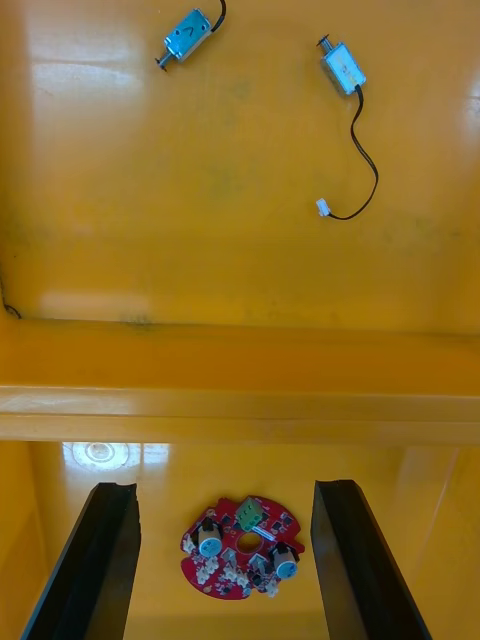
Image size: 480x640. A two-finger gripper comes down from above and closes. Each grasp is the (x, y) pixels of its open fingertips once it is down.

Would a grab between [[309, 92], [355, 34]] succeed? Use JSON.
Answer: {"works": true}

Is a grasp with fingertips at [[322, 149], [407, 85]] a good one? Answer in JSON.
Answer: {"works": false, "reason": "misses"}

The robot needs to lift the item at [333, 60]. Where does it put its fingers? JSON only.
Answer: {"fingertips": [[308, 92], [363, 40]]}

